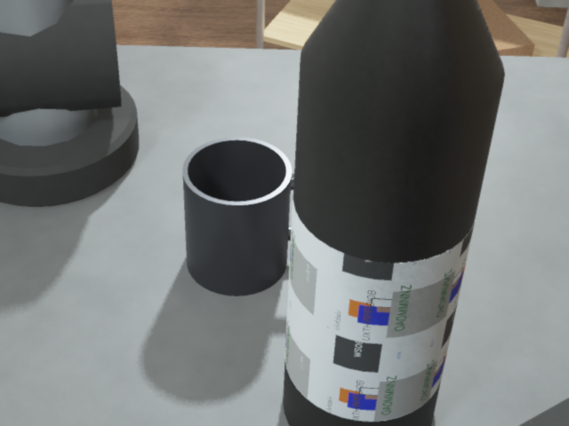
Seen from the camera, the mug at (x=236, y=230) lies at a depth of 60.6 cm.
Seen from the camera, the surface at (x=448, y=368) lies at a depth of 60.4 cm.
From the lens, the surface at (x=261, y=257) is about 62.8 cm away.
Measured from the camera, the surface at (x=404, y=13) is 38.8 cm away.
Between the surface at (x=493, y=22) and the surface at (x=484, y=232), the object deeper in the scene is the surface at (x=493, y=22).
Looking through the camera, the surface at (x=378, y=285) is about 45.7 cm away.
